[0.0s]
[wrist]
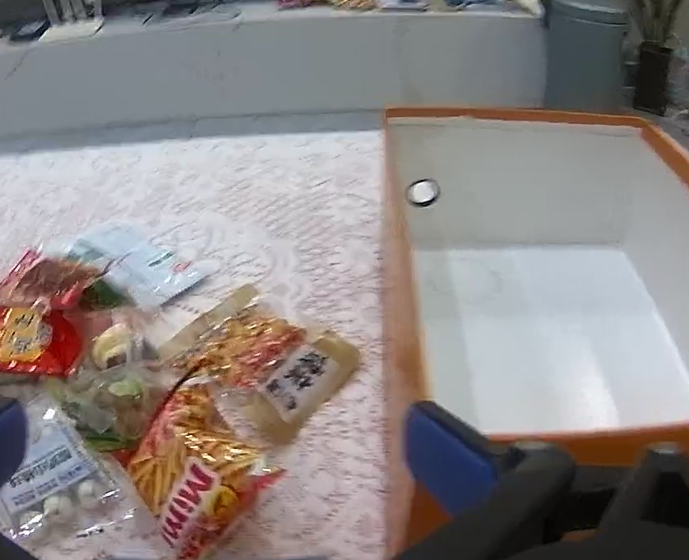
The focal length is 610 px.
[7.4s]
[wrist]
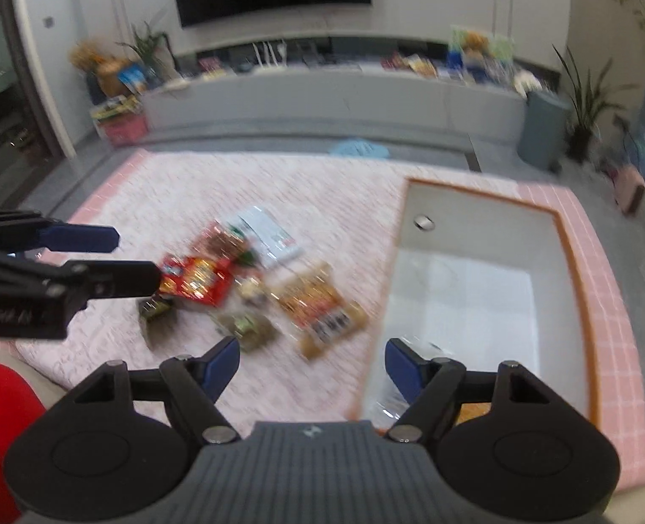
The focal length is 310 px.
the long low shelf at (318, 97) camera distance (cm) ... 157.1
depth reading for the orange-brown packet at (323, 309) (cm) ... 35.6
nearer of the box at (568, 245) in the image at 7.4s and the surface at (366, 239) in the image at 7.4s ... box at (568, 245) in the image at 7.4s
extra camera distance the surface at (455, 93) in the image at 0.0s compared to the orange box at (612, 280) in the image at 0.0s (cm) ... 131.5
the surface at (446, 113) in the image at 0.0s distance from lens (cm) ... 42.4
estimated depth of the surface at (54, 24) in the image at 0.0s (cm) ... 170.6
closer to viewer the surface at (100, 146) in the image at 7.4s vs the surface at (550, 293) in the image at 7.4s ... surface at (550, 293) in the image at 7.4s
